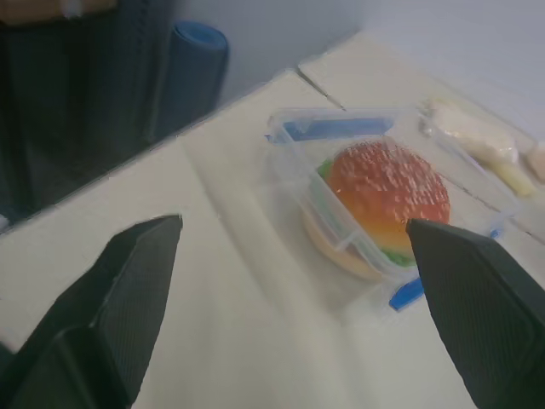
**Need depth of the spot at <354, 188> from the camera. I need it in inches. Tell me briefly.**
The spot at <354, 188> sits 8.7 in from the camera.

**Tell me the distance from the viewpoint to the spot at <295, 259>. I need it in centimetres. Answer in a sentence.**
In camera coordinates, the spot at <295, 259> has a depth of 24.8 cm.

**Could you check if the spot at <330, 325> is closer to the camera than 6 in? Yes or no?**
no

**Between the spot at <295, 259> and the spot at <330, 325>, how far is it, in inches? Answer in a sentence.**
In the real scene, the spot at <330, 325> and the spot at <295, 259> are separated by 2.1 in, point to point.

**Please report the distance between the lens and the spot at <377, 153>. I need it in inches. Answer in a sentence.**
The camera sees the spot at <377, 153> at a depth of 9.4 in.

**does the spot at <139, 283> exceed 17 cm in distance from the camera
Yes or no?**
no

